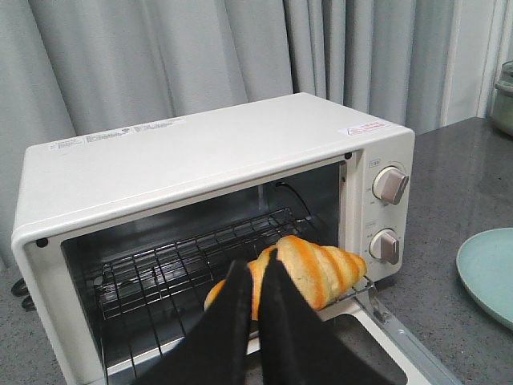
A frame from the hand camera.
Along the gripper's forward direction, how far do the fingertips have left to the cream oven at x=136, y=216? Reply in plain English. In the gripper's forward direction, the gap from the tips to the cream oven at x=136, y=216 measures 17.1cm.
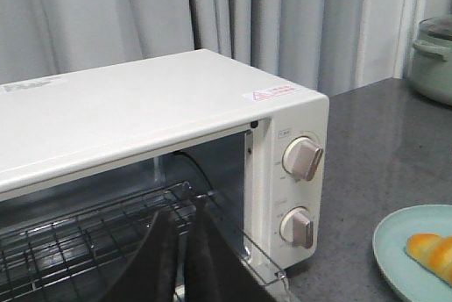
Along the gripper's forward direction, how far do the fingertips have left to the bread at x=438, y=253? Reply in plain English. In the gripper's forward direction, the gap from the tips to the bread at x=438, y=253 measures 26.1cm.
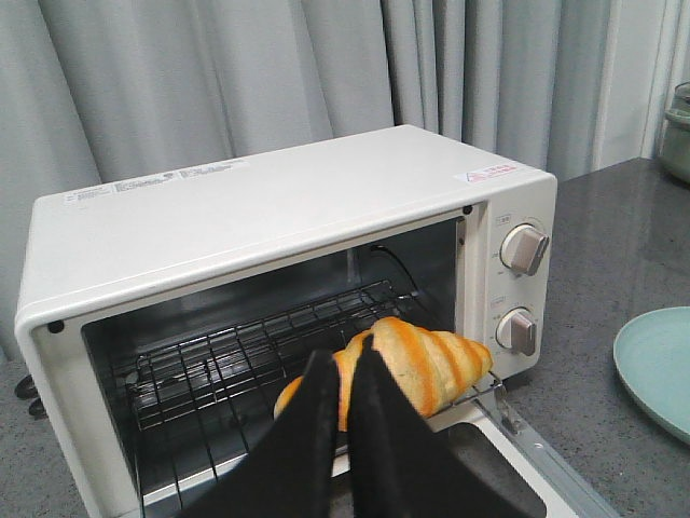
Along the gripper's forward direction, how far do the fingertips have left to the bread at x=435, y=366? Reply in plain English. In the gripper's forward direction, the gap from the tips to the bread at x=435, y=366 measures 19.3cm.
